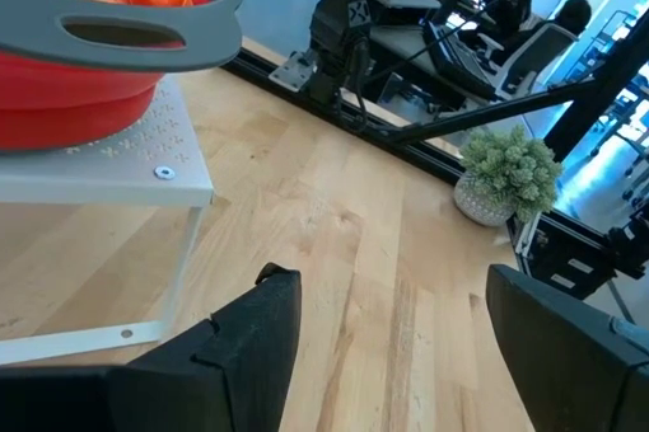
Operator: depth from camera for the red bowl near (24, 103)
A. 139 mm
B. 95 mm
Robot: A
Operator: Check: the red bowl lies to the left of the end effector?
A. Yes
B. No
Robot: A
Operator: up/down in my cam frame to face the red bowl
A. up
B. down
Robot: A
